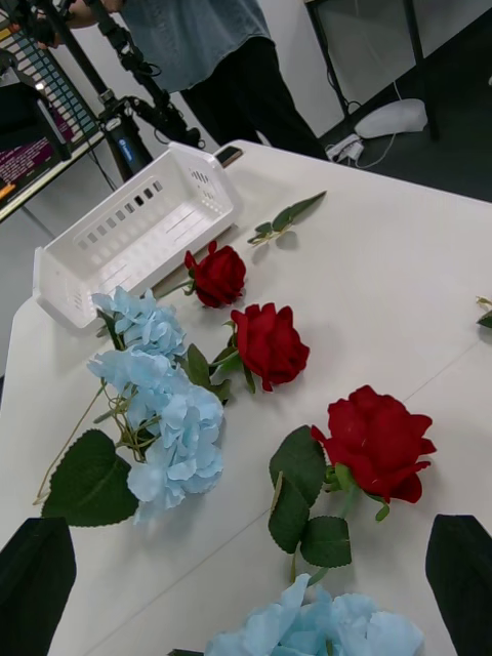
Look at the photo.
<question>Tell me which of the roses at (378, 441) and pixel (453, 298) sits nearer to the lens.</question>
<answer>the roses at (378, 441)</answer>
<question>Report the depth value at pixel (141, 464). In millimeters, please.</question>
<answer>365mm</answer>
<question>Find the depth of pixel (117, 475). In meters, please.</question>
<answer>0.365m</answer>
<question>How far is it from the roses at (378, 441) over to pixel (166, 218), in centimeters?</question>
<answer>72.6cm</answer>
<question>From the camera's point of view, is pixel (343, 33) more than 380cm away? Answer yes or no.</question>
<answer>no</answer>
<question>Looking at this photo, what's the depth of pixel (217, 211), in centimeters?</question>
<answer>76.3cm</answer>
